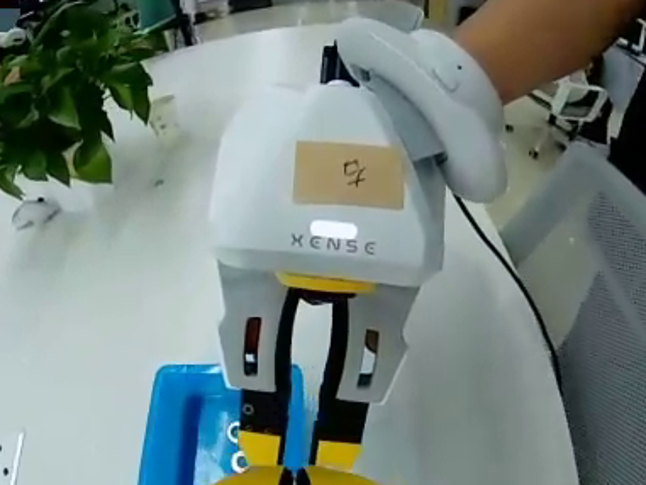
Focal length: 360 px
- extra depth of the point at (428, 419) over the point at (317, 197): 7.2 in
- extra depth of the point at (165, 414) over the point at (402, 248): 6.3 in
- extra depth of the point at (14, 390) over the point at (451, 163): 7.6 in
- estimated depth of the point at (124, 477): 9.2 in
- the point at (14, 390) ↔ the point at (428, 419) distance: 18.7 in
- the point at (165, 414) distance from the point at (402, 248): 10.0 in
